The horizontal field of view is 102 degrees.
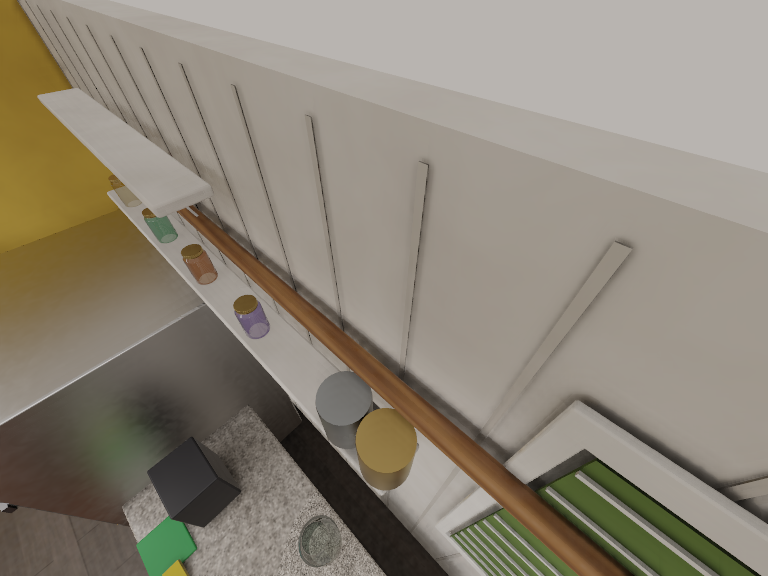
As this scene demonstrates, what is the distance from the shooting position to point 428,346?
2.203 feet

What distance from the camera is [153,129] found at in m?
1.216

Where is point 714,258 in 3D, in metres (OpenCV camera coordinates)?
(0.278, -0.025, 0.262)

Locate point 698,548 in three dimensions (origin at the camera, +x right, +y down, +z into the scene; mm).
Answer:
(414, 343, 411)

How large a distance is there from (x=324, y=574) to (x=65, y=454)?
1.362 metres

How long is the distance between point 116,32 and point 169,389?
151.3 cm

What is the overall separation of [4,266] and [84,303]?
64.9cm

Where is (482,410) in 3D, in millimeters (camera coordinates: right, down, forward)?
(209, 260, 663)

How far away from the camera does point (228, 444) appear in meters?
2.047

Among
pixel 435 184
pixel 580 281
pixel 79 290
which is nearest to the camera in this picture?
pixel 580 281

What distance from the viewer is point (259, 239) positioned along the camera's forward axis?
3.481ft

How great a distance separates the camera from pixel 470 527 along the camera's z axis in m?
1.099

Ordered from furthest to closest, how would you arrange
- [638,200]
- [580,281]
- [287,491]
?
[287,491], [580,281], [638,200]

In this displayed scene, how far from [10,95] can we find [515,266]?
2.892 metres

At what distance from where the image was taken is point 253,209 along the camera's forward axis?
3.098ft

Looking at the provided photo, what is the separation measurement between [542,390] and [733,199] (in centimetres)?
33.8

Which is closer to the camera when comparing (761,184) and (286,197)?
(761,184)

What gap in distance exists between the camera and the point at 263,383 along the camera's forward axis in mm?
2239

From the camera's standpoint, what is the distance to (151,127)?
122.0 centimetres

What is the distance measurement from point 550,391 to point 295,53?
760 millimetres

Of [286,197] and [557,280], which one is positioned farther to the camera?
[286,197]

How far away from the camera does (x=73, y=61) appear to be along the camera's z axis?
60.22 inches

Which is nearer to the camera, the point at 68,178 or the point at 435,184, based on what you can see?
the point at 435,184
